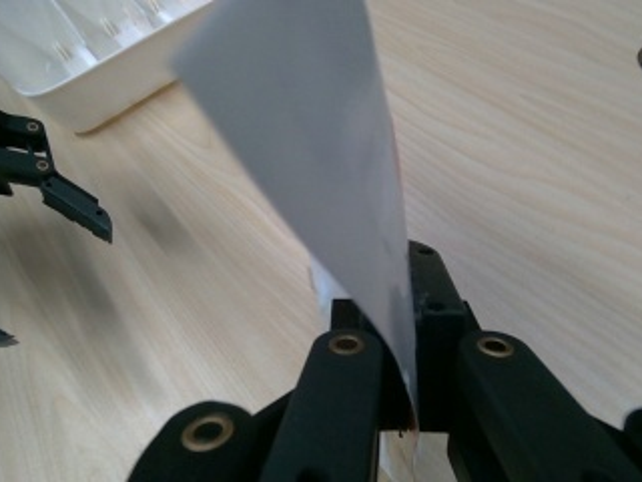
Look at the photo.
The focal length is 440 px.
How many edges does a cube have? A cube has 12 edges.
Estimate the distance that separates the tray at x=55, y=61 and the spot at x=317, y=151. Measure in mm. around 478 mm
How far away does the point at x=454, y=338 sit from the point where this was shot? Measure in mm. around 76 mm
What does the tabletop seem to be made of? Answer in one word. Wood
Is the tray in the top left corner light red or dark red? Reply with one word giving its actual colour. White
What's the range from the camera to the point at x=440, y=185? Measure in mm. around 274 mm
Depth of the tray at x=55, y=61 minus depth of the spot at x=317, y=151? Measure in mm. around 372 mm
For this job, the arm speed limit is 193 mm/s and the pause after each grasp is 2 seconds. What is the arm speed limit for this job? The arm speed limit is 193 mm/s.
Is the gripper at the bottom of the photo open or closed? Closed on a thin item
